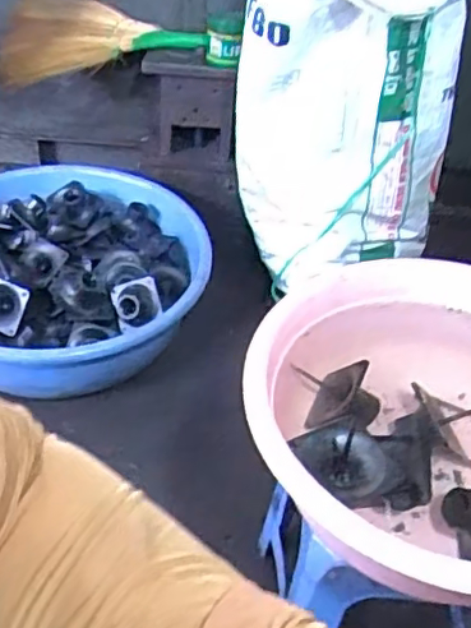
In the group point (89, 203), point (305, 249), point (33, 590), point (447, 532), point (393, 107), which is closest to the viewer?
point (33, 590)

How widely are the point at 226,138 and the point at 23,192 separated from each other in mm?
489

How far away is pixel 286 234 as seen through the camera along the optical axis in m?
1.62

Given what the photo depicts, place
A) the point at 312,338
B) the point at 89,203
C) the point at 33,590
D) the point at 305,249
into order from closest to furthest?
the point at 33,590
the point at 312,338
the point at 305,249
the point at 89,203

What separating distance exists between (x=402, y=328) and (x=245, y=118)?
76.6cm

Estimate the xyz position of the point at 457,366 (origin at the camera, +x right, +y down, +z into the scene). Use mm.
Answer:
(279, 66, 925)

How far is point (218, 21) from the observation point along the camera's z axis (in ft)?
5.14

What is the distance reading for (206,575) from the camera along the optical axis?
0.29 meters

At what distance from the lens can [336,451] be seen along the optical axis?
30.21 inches

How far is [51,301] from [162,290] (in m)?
0.23

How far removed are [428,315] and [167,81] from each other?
3.163 ft

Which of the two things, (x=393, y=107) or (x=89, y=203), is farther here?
(x=89, y=203)

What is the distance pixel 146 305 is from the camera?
1376 mm

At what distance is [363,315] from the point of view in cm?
93.0

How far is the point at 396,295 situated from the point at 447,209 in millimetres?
1230

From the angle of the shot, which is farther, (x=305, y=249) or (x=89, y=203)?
(x=89, y=203)

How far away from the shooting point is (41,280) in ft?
4.66

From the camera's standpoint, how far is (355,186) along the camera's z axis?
1442 mm

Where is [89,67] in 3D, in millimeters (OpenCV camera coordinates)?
(-316, -536, 1549)

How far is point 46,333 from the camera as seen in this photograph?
1397 mm

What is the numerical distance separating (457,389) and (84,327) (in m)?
0.72

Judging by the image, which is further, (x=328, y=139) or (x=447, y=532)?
(x=328, y=139)

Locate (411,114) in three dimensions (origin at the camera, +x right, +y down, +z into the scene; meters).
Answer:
(0.327, -0.371, 1.350)
